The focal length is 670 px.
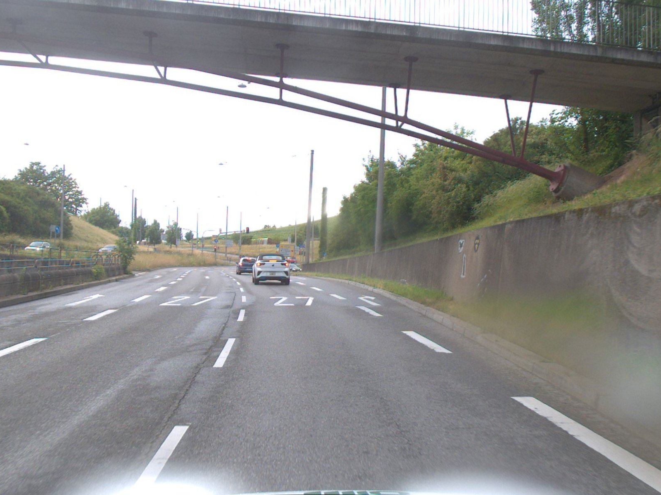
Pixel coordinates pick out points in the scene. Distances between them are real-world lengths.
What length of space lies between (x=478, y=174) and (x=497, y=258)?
13.2 m

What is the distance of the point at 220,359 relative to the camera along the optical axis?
9477 mm

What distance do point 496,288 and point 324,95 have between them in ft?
21.9

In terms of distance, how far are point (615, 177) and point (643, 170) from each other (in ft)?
13.1

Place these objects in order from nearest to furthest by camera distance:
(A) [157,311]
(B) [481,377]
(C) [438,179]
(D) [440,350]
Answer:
1. (B) [481,377]
2. (D) [440,350]
3. (A) [157,311]
4. (C) [438,179]

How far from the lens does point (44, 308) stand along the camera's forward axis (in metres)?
17.5

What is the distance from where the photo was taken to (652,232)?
904cm

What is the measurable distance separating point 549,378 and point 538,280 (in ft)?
17.4

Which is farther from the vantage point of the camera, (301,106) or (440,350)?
(301,106)

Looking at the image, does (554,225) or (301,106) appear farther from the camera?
(301,106)

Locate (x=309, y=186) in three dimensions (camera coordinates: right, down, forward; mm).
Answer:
(-2157, -5939, 67852)

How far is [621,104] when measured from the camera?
67.5 ft

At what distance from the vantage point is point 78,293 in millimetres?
24212

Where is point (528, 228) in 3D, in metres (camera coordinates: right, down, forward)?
(4.22, -0.38, 14.29)

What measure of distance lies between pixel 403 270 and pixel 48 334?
19.0 metres

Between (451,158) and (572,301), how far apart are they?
57.4ft

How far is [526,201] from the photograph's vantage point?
22.8m

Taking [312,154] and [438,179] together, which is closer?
[438,179]

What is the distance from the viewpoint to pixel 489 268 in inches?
663

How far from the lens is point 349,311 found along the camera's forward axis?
17.2 meters

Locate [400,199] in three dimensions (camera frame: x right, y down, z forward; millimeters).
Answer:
(3514, -2333, 33558)

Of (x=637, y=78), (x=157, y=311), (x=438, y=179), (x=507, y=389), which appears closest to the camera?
(x=507, y=389)

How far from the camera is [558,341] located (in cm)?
973
